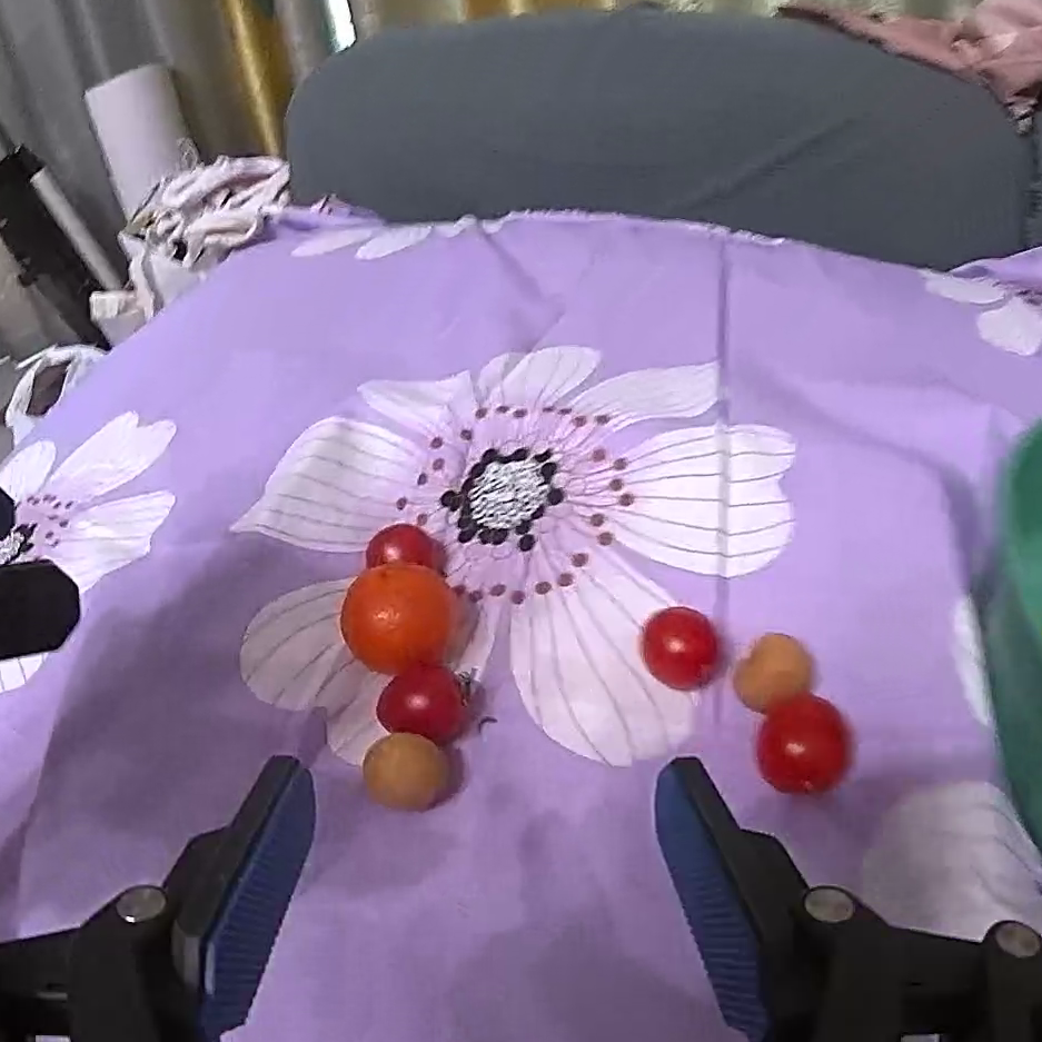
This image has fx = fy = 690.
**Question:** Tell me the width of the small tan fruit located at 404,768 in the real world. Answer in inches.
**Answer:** 1.1 inches

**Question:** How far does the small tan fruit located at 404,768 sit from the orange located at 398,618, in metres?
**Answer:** 0.053 metres

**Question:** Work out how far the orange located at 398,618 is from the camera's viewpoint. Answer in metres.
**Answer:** 0.230 metres

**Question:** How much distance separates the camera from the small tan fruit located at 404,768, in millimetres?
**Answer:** 202 millimetres

